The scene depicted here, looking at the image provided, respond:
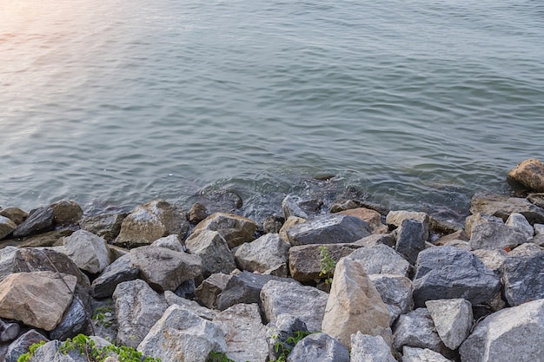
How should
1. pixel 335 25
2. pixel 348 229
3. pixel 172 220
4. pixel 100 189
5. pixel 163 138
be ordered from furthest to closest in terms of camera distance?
pixel 335 25
pixel 163 138
pixel 100 189
pixel 172 220
pixel 348 229

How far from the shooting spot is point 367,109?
1412cm

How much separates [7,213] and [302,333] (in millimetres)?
6445

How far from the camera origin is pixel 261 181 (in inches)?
420

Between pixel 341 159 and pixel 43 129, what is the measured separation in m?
6.56

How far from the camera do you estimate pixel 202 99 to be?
48.9 ft

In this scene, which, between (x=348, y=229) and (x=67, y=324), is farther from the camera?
(x=348, y=229)

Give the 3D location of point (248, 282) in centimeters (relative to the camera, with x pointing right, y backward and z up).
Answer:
(-22, -570, -96)

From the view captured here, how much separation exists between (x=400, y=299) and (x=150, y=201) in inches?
226

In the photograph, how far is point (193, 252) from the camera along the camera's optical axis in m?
7.24

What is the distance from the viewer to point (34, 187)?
425 inches

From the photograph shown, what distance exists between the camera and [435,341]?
459 centimetres

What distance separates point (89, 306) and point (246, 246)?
2334 millimetres

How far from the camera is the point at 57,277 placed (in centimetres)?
546

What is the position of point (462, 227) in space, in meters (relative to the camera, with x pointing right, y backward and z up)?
(2.84, -8.98, -0.68)

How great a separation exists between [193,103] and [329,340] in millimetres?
10960

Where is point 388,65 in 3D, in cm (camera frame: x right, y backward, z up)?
(326, -1686, 323)

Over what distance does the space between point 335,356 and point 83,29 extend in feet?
66.7

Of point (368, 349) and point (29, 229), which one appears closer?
point (368, 349)

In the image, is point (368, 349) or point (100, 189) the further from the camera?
point (100, 189)

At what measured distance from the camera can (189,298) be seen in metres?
6.21

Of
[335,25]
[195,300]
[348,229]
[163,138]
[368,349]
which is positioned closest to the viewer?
[368,349]

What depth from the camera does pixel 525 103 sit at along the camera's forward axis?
1437 centimetres
